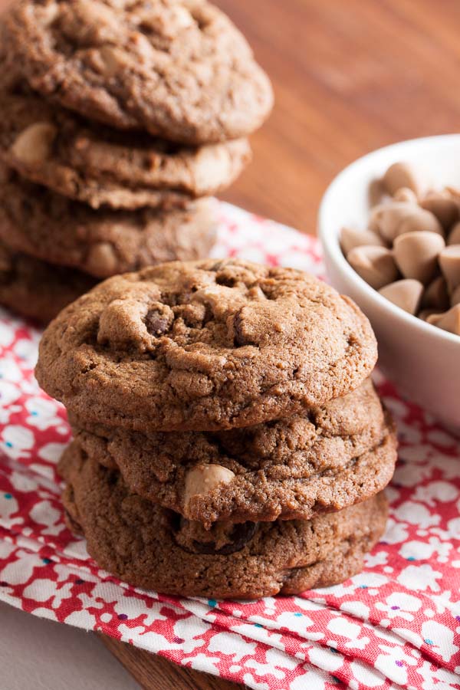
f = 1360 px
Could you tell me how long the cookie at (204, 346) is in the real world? 7.4 centimeters.
